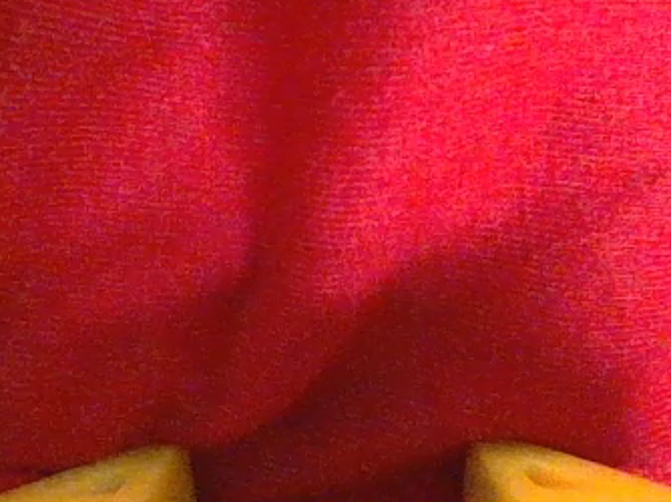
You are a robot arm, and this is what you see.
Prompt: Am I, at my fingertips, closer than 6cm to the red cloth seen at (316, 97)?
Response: Yes

